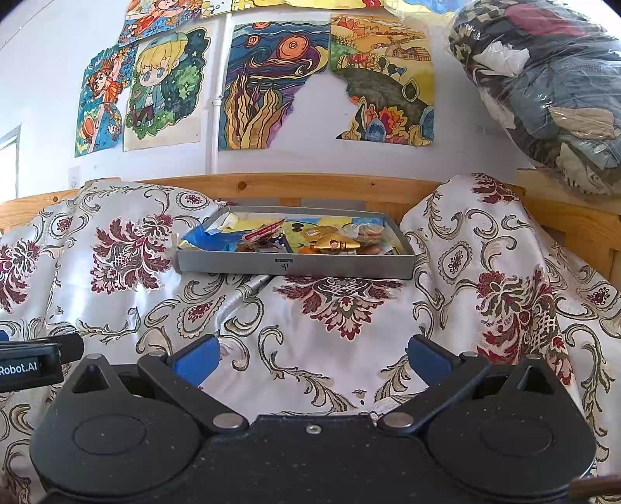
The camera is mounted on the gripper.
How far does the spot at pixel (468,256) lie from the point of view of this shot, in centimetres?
Around 34.3 centimetres.
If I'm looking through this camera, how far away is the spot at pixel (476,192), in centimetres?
Around 42.7 centimetres.
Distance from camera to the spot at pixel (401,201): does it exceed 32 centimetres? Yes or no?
Yes.
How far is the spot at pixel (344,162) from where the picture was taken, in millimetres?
Around 651 millimetres.
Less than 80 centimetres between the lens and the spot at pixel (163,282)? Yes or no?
Yes.
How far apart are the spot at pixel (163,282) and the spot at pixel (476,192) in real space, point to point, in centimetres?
Around 52.6 centimetres.
